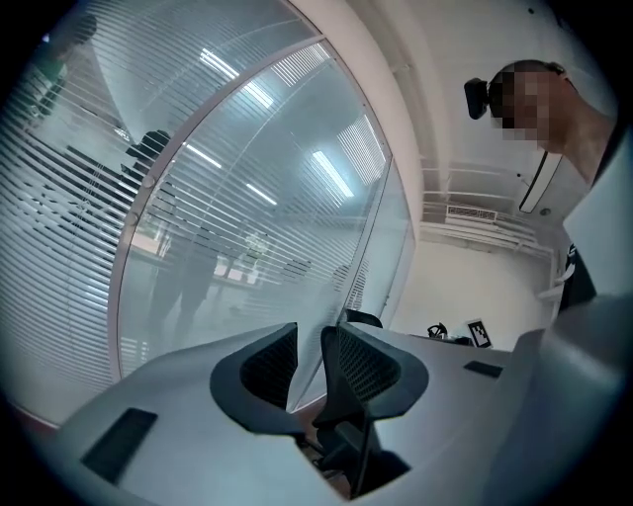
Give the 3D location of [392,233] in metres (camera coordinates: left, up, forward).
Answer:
(-0.690, 0.169, 1.281)

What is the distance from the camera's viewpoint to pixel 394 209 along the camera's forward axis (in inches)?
47.89

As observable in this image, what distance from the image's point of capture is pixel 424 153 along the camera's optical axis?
1.645m

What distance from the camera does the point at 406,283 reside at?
2.372 m

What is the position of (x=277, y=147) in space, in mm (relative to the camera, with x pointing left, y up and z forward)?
(128, 340, 419)

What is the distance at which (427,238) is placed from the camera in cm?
251.1

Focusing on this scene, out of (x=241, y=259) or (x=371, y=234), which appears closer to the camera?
(x=241, y=259)

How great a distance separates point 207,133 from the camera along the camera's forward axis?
26.1 cm

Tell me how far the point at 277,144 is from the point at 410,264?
2614 millimetres

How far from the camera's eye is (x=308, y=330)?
0.715 meters

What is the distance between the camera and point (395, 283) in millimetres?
1713

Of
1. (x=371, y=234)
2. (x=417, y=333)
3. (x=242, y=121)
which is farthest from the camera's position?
(x=417, y=333)

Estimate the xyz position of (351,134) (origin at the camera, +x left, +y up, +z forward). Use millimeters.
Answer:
(-179, 608, 646)

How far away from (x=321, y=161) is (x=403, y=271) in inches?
75.18

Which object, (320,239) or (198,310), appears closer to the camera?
(198,310)

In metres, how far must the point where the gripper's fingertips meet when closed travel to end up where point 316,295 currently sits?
0.622

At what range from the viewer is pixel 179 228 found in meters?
0.282

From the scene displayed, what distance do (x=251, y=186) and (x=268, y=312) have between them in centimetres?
45.3

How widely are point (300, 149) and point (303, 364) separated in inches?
40.96

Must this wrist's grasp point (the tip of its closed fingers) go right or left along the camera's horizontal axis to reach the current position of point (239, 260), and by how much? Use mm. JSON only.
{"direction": "left", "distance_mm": 243}

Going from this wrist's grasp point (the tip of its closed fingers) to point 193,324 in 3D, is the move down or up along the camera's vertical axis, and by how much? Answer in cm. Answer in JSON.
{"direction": "down", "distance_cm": 16.3}

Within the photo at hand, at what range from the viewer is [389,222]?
1.176 m

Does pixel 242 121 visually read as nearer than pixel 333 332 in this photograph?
Yes

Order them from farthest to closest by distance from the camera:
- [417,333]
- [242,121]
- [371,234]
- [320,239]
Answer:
[417,333] → [371,234] → [320,239] → [242,121]

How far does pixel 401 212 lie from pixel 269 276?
1.439 meters

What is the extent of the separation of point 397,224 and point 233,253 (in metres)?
1.423

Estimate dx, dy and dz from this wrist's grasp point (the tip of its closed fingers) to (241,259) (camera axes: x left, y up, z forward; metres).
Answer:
(0.238, 0.031, 0.318)
